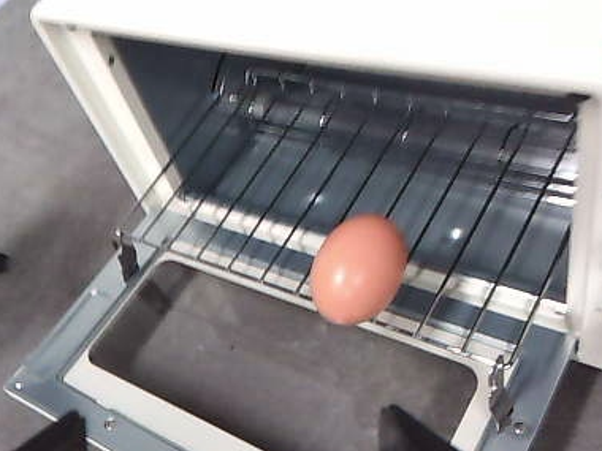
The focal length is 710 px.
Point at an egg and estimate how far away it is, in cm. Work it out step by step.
Pixel: (357, 269)
Endpoints: (332, 322), (384, 217)
Size in pixels = sqrt((384 - 332)^2 + (322 - 217)^2) = 117 px
True size ≈ 6.1 cm
Distance from the camera = focal length * true size / size in pixels = 710 * 6.1 / 117 = 37.0 cm
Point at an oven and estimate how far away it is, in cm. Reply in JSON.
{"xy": [425, 49], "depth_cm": 27.5}
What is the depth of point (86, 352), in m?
0.494
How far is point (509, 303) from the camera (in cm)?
36.7
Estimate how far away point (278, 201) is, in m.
0.499
